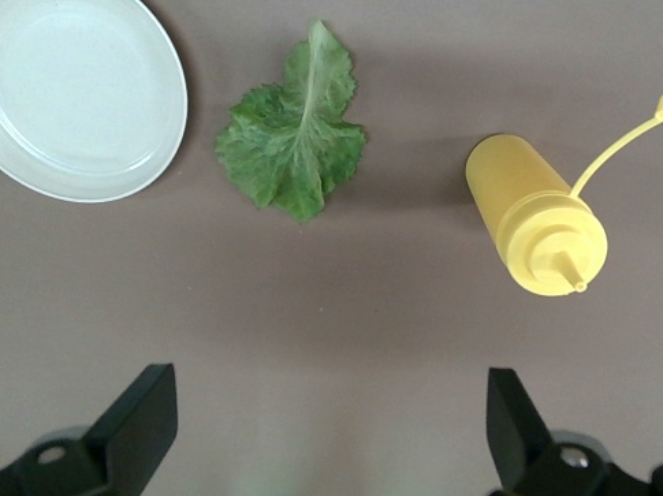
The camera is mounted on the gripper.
If a banner gradually covered the image from the bottom up, which of the yellow bottle near [550, 239] or the leaf would be hidden first? Return JSON. Answer: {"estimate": "the yellow bottle"}
Cutting a taut straight cable from the camera to each object, which object, the leaf or the yellow bottle near [550, 239], gets the longer cable? Return JSON. Answer: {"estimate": "the leaf"}
If the leaf were stacked directly on top of the yellow bottle near [550, 239], which way would the leaf have to shift sideways in the image: right or left? Return JSON. Answer: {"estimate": "right"}
If the gripper swept sideways toward the leaf, which of its sides, left or right, would the gripper reach last, as seen from the camera? Return JSON. Answer: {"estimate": "left"}
Using the usual image convention with the origin at the top-left corner, which has a smaller row index: the yellow bottle near [550, 239] or the leaf? Return JSON. Answer: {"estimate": "the leaf"}
If the only one of the leaf and the yellow bottle near [550, 239] left unmoved is the one nearest the lens, is the yellow bottle near [550, 239] left unmoved? Return JSON. Answer: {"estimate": "yes"}
